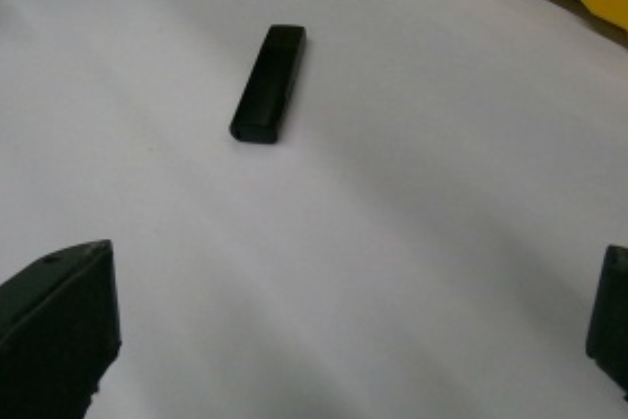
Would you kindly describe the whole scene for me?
A small, dark, elongated object lies on a pale, softly shaded surface. Two dark gripper fingers reach in from the lower left and right edges. Part of something yellow is visible in the top right corner.
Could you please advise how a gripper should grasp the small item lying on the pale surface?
Gently, across its narrow sides
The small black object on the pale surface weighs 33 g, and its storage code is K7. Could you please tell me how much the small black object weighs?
33 g
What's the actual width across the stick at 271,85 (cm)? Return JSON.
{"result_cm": 2}
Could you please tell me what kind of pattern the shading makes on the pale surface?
Soft, blurry diagonal bands
